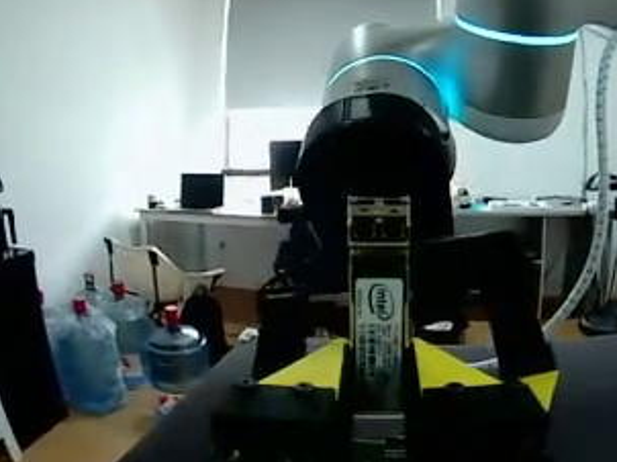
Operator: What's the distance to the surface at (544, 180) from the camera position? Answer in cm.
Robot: Its depth is about 254 cm.
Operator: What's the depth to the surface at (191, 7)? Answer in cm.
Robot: Around 304 cm.
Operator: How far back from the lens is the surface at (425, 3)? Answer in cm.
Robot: 266 cm, roughly.
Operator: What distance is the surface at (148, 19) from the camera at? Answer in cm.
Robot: It's about 258 cm away.
